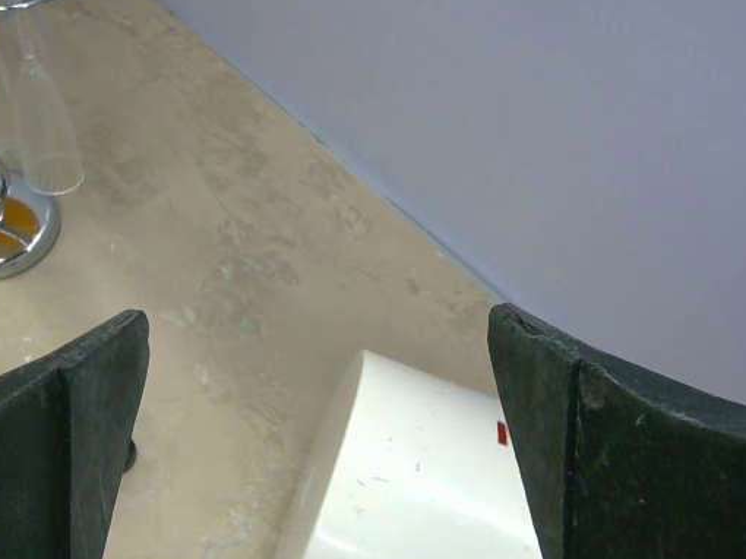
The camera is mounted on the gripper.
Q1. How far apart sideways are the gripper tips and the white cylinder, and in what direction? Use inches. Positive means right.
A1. +2.3

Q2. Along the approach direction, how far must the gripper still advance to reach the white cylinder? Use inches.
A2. 0.7

